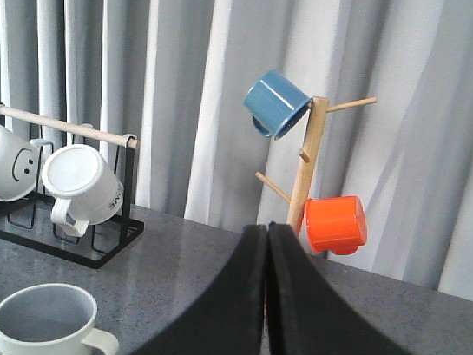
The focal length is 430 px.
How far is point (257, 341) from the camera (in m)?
0.064
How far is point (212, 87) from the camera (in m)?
0.701
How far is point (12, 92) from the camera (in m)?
0.800
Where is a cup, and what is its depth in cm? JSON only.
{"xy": [76, 175], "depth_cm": 55.0}
